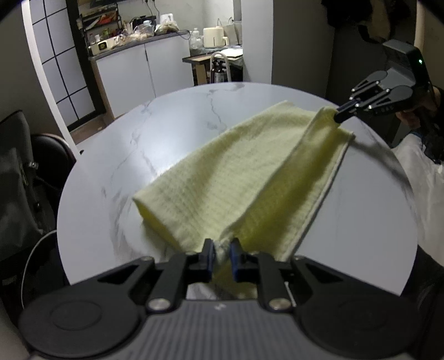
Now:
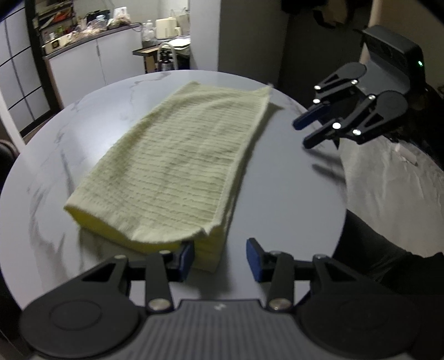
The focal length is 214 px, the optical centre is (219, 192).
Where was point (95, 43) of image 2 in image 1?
[143, 48]
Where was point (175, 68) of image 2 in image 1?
[228, 78]
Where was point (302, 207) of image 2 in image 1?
[381, 229]
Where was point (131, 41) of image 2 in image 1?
[179, 48]
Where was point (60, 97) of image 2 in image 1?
[107, 98]
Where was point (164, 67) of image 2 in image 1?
[217, 76]
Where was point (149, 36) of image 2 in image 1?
[197, 44]
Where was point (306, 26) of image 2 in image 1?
[352, 41]
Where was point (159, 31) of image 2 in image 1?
[207, 40]
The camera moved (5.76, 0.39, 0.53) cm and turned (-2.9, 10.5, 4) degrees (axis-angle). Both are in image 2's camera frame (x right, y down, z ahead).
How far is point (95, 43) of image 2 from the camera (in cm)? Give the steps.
In image 1: (143, 48)
Lens distortion: too large to triangulate
Estimated depth ≈ 120.6 cm
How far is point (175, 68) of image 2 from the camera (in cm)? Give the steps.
In image 1: (228, 78)
Lens distortion: too large to triangulate
Estimated depth ≈ 109.8 cm
